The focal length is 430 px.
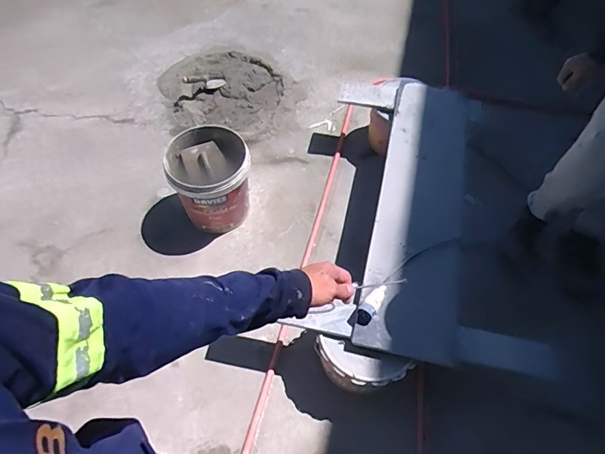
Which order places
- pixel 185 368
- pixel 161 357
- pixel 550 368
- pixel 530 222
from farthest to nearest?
pixel 530 222
pixel 185 368
pixel 550 368
pixel 161 357

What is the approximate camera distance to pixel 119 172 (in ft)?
5.902

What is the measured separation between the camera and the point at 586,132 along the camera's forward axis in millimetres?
1142

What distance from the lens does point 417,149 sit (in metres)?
1.627

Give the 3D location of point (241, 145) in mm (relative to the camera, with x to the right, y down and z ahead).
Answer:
(-233, -311, 1650)

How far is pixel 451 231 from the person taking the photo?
143.9 cm

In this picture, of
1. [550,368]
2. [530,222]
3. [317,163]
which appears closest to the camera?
[550,368]

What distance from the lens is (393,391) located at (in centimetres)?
134.0

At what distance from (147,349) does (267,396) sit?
1.024m

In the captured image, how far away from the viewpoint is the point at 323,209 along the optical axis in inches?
69.03

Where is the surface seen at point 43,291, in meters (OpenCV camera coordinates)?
(-0.214, 0.053, 0.360)

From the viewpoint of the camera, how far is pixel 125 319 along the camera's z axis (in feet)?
1.386

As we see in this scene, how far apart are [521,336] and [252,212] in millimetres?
1010

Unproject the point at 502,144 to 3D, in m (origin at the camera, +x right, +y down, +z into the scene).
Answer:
(0.823, -0.338, 1.765)

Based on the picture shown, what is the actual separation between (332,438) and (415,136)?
1105 mm

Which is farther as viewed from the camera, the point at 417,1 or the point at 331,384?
the point at 417,1

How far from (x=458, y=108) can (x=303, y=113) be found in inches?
27.36

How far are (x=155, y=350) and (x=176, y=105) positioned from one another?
1848mm

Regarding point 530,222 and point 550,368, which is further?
point 530,222

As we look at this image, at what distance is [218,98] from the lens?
6.814ft

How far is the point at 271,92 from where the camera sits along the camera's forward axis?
2119 mm

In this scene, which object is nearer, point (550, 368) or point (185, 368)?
point (550, 368)

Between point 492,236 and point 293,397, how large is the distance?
2.886 feet
